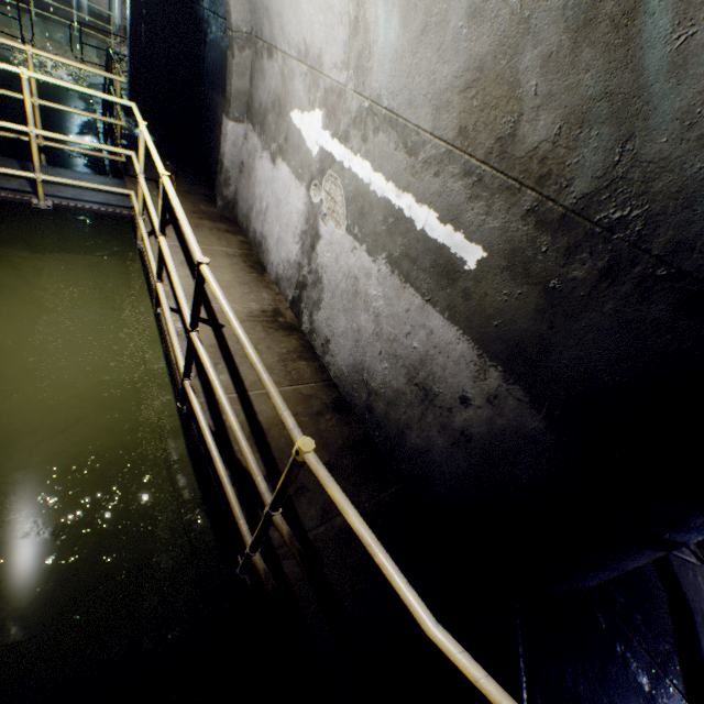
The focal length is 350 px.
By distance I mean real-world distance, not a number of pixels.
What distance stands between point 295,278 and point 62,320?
9.05 ft

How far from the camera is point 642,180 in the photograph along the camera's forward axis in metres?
1.42

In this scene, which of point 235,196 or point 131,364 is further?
point 235,196

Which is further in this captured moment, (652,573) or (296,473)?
(652,573)

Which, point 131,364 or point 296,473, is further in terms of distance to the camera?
point 131,364

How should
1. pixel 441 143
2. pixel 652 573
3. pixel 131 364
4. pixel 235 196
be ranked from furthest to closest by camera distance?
pixel 235 196 > pixel 131 364 > pixel 652 573 > pixel 441 143

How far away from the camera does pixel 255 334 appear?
144 inches

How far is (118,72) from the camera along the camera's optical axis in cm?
485

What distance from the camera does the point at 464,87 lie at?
1.94m

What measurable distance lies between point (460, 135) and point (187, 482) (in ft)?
11.1

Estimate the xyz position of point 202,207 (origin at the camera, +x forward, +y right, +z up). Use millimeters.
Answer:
(5426, -2297, 2230)

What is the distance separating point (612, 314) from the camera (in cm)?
167

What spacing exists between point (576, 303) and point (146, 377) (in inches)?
161

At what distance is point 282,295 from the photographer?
4391mm

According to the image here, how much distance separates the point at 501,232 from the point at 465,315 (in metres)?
0.54

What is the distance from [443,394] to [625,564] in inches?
65.0

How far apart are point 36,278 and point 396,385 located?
474 centimetres

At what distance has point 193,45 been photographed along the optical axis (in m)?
6.65

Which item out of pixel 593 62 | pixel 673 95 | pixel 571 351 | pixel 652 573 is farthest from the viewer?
pixel 652 573

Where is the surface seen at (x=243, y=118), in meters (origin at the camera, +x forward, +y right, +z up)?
(4.87, -1.50, 3.23)

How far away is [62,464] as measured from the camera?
9.82 ft

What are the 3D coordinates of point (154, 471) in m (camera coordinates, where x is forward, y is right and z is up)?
(3.23, -1.81, -1.10)

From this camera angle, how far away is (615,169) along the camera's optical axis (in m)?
1.49
